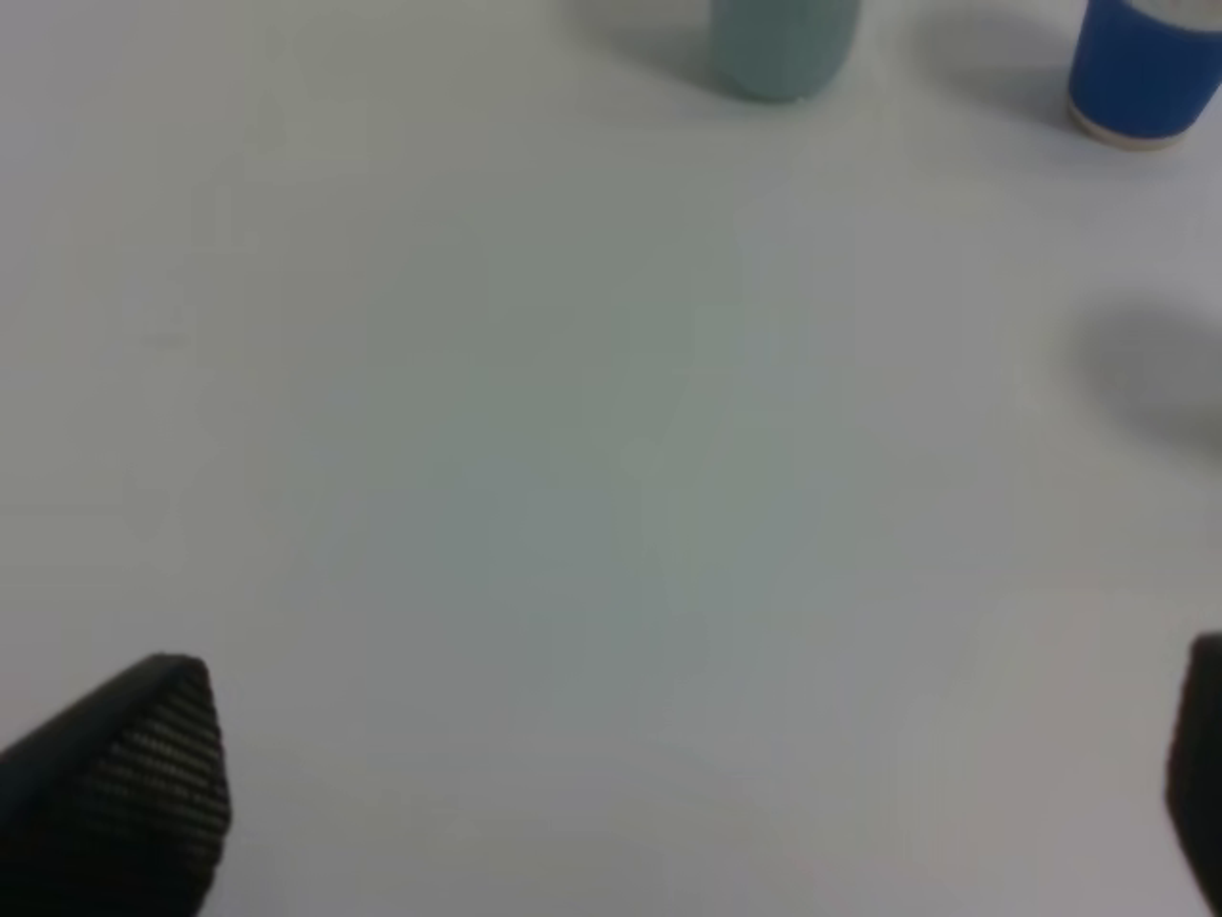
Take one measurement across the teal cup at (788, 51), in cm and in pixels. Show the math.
True size ≈ 5.5 cm
Edge pixels: (707, 51), (848, 51)
Size in the image = 848 - 707 = 141 px
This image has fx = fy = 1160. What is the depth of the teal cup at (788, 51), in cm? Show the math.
Depth = focal length · true size / size in the image = 1160 · 5.5 / 141 = 45.2 cm
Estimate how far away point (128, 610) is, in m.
0.324
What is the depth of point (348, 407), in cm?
37.3
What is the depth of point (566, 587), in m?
0.330
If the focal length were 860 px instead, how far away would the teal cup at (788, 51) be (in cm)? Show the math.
Depth = focal length · true size / size in the image = 860 · 5.5 / 141 = 33.5 cm
